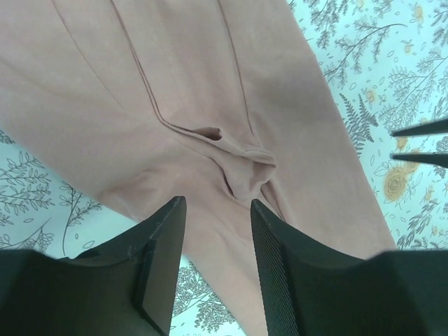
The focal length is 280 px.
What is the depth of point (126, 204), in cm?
21.7
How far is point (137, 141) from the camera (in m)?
0.213
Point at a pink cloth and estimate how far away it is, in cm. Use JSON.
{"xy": [151, 101], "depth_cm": 21.3}
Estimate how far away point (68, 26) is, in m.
0.183
